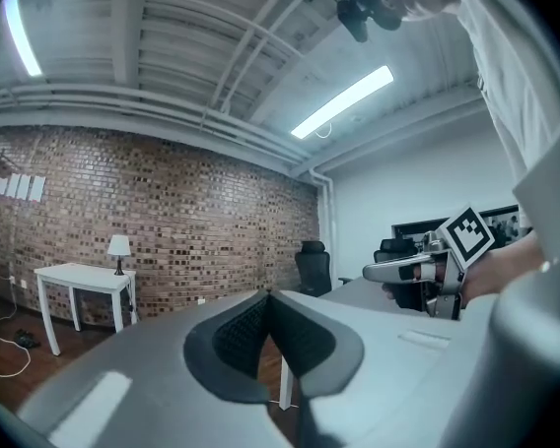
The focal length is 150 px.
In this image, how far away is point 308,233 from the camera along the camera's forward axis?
2.841 m

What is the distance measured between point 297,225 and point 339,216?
811 mm

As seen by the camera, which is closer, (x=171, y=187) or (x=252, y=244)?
(x=171, y=187)

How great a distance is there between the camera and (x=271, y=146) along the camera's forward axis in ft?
6.655

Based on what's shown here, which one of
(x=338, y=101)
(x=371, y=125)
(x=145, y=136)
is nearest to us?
(x=338, y=101)

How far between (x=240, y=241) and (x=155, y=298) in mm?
1248

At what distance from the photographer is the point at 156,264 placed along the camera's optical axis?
4.197ft

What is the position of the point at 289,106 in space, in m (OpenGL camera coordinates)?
(0.159, 1.634, -1.737)

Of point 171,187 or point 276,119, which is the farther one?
point 276,119

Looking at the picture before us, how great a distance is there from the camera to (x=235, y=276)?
185.3cm

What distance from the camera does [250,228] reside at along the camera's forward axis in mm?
2085

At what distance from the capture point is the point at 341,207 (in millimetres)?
2651

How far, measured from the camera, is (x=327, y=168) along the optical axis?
2430 mm

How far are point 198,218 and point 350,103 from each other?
2085 mm

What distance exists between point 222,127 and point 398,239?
271.3cm

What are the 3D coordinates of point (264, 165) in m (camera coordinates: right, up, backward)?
(-0.248, 0.975, -2.361)

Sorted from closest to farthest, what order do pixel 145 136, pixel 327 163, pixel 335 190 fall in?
pixel 145 136, pixel 327 163, pixel 335 190

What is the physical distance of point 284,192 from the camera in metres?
2.572

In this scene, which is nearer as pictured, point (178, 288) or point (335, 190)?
point (178, 288)

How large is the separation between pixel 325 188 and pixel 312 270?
5.304 feet

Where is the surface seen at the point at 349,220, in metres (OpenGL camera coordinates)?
(1.227, 0.063, -2.519)

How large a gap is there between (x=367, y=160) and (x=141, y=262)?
3567 millimetres

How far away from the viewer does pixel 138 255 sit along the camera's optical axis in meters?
1.166
